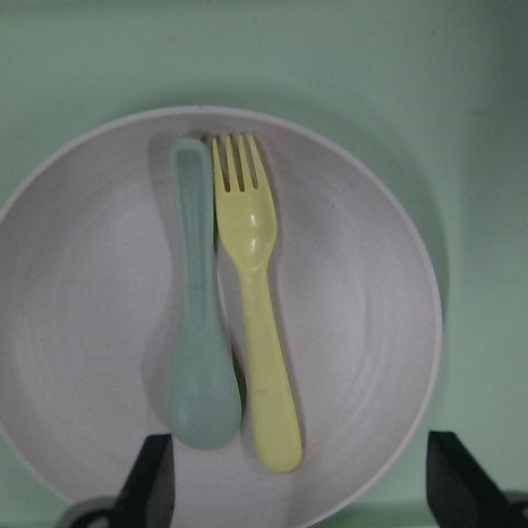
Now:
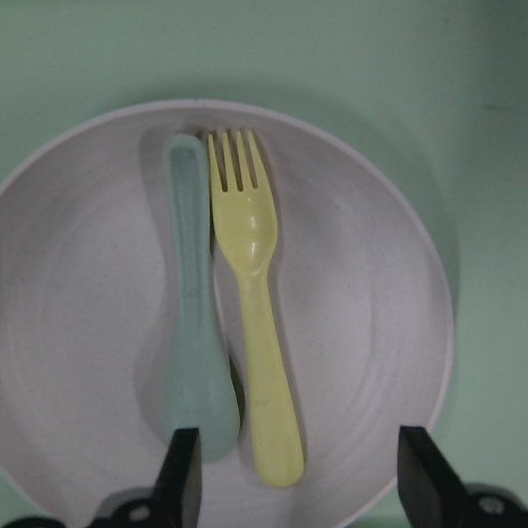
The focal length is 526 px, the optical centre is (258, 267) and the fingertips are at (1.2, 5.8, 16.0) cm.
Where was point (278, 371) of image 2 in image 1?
[277, 361]
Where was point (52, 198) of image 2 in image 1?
[66, 199]
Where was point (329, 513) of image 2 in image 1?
[326, 497]
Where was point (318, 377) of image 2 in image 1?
[316, 367]
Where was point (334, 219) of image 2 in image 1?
[330, 217]
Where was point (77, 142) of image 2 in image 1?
[90, 146]
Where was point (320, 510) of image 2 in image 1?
[318, 494]
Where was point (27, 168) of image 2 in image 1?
[45, 170]
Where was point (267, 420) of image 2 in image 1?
[267, 409]
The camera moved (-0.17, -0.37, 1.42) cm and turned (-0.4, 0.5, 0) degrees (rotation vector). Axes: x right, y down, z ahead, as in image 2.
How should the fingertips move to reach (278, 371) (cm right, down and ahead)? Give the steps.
Match in image 1: (277, 361)
Lens distortion: small
Corrected for the turn = (277, 361) rotated by (0.4, -0.5, 0) degrees = (272, 357)
Parallax in y = 357 - 371 = -14 px
Pixels from centre = 357 - 267 = 90 px
Depth = (focal length × move down - pixels from centre × move ahead) / parallax = (526 × (-0.37) - 90 × 1.42) / (-14) = (-194.62 - 127.8) / (-14) = -322.42 / (-14) = 23.0 cm
Right of the camera = (x - centre x) × depth / focal length = (278 - 258) × 23.0 / 526 = 0.9 cm
Down from the camera = (y - centre y) × depth / focal length = (371 - 267) × 23.0 / 526 = 4.5 cm
Offset = (right, down, depth) - fingertips = (0.9, 4.5, 23.0) - (1.2, 5.8, 16.0) = (-0.3, -1.3, 7.0) cm
Between the fingers? no
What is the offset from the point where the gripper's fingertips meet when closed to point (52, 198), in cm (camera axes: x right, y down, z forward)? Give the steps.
Match in image 1: (66, 199)
Lens distortion: small
Corrected for the turn = (66, 199) rotated by (0.4, -0.5, 0) degrees = (61, 195)
Parallax in x = 61 - 52 = 9 px, too small to triangulate
Estimated depth ≈ 20.4 cm
Right of the camera = (x - centre x) × depth / focal length = (52 - 258) × 20.4 / 526 = -8.0 cm
Down from the camera = (y - centre y) × depth / focal length = (198 - 267) × 20.4 / 526 = -2.7 cm
Offset = (right, down, depth) - fingertips = (-8.0, -2.7, 20.4) - (1.2, 5.8, 16.0) = (-9.2, -8.5, 4.4) cm
Between the fingers? no
